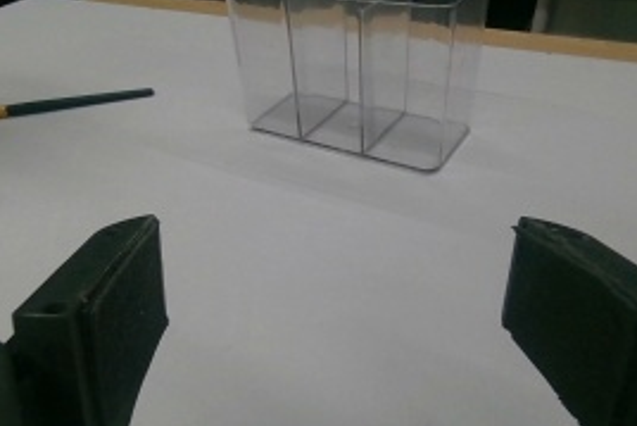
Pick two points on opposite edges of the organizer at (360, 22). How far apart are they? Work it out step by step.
Physical size ≈ 12.9 cm
Edges: (238, 61), (476, 61)
Apparent size = 476 - 238 = 238 px
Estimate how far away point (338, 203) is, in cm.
26.2
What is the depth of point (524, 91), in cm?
33.4
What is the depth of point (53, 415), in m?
0.070
